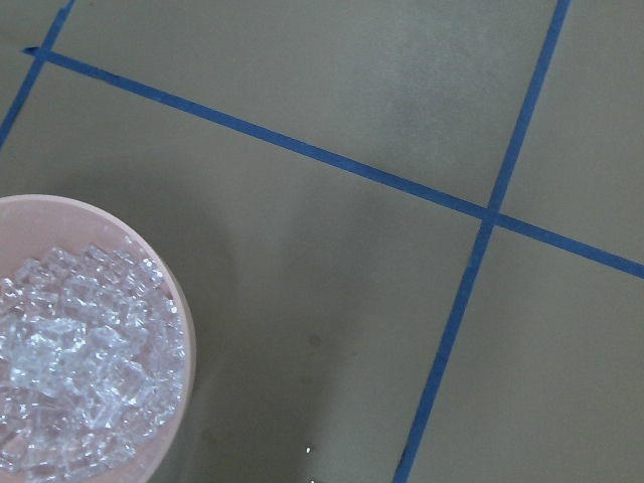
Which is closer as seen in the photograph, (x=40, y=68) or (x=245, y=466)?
(x=245, y=466)

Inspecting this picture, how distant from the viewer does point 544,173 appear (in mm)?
373

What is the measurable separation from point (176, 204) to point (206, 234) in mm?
36

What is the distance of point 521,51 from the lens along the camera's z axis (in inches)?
15.30

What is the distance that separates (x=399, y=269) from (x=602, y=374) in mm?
170

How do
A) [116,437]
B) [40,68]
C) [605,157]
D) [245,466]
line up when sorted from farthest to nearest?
[40,68] → [605,157] → [245,466] → [116,437]

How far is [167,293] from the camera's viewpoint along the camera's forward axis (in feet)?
1.07

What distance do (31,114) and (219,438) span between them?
0.31 m

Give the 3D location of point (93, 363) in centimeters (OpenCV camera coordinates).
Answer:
(-15.8, 8.5, 32.0)

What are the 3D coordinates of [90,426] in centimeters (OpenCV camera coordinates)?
(-15.9, 12.7, 31.7)

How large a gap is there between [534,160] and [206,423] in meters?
0.33

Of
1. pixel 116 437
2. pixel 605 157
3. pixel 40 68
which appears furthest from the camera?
pixel 40 68

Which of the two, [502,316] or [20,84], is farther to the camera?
[20,84]

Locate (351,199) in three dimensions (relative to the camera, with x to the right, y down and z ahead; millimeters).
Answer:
(23, -32, 374)

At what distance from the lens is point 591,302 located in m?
0.36

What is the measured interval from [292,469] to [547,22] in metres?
0.42

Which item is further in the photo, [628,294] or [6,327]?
[628,294]

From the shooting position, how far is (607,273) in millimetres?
360

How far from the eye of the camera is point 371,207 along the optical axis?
37.3 cm

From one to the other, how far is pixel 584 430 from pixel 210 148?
36.1 centimetres

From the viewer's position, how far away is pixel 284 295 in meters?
0.36

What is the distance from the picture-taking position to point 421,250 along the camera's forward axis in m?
0.37

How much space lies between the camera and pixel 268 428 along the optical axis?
0.35m
